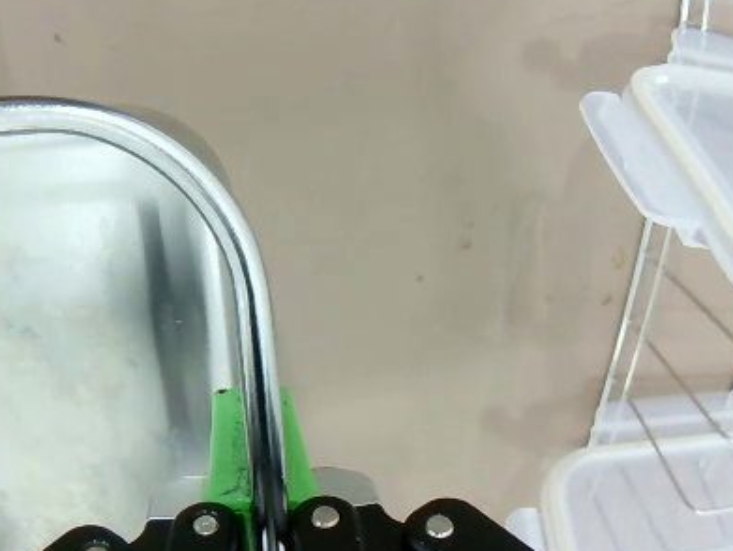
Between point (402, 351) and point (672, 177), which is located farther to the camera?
point (402, 351)

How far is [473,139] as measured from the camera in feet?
0.908

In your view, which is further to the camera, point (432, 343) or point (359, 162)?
point (432, 343)

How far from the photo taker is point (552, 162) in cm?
28.3

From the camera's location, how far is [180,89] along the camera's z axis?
0.852ft

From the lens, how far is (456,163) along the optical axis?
28.1cm

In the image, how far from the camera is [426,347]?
31.8 cm

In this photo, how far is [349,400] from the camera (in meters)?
0.328

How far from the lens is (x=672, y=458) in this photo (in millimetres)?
353

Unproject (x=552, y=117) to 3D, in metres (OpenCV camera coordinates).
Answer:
(0.079, -0.066, 0.275)

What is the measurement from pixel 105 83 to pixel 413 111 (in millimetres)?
126

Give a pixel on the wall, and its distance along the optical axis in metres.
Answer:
(411, 107), 0.269 metres

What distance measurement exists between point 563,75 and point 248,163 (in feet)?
0.446

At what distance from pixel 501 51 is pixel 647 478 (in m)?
0.242

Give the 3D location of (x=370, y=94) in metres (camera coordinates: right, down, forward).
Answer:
(0.002, -0.072, 0.266)

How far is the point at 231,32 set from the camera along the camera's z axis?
0.252 meters

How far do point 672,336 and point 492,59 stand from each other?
0.171 meters

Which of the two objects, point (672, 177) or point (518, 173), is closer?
point (672, 177)
